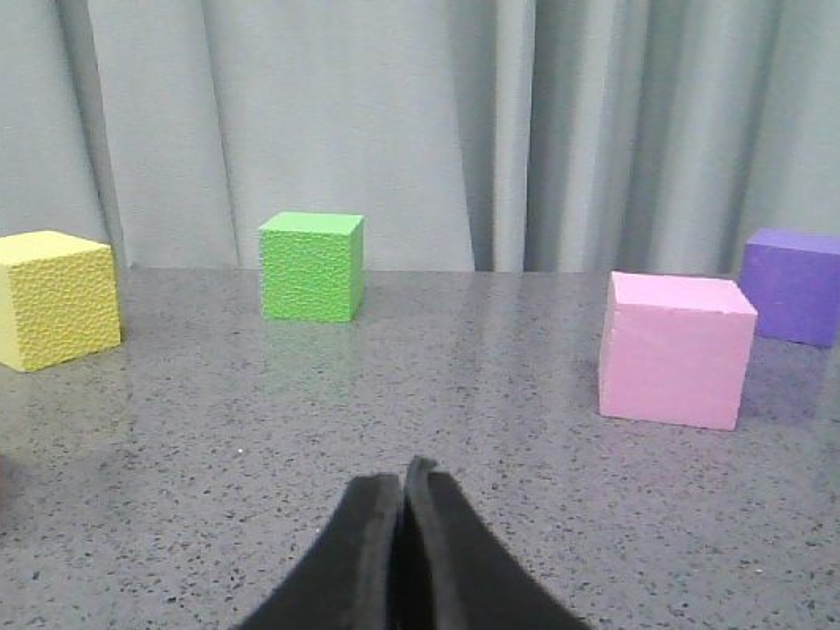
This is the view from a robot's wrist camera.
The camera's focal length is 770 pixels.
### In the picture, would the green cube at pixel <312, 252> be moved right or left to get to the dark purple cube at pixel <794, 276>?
Right

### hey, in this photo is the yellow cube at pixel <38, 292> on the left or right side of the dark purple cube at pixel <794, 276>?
Left

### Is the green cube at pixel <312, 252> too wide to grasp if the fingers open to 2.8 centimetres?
Yes

